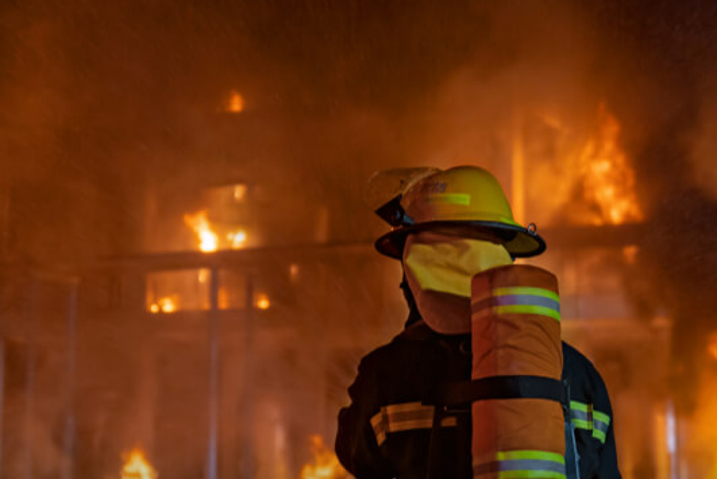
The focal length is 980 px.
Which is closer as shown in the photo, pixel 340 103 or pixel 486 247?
pixel 486 247

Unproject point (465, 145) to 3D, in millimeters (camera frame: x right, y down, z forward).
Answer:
(1864, -1650, 17313)

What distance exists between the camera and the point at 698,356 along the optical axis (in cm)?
1258

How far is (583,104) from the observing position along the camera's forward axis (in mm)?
17039

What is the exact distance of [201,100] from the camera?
21.4m

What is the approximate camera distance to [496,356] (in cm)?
228

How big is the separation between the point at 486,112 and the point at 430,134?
1.06 metres

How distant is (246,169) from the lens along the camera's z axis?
2085 centimetres

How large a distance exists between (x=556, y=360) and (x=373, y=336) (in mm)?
13369

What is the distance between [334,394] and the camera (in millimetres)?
16454

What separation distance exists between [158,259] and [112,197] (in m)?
6.97

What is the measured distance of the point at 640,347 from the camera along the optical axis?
16.5 m

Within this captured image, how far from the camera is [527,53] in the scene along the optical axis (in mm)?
16640

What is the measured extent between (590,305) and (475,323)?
1426cm

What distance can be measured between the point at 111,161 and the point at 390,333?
865 cm

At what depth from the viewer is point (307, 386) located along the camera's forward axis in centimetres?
1682

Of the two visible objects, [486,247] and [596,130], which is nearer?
[486,247]

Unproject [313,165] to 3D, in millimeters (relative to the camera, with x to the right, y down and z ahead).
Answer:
(-880, -1463, 19464)

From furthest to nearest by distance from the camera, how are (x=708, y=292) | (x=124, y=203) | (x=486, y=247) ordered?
(x=124, y=203) → (x=708, y=292) → (x=486, y=247)

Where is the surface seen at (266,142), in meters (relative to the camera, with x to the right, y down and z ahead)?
(-1.96, -2.07, 21.03)

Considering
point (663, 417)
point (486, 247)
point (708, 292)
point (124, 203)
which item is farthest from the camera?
point (124, 203)

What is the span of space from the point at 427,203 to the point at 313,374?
14239mm
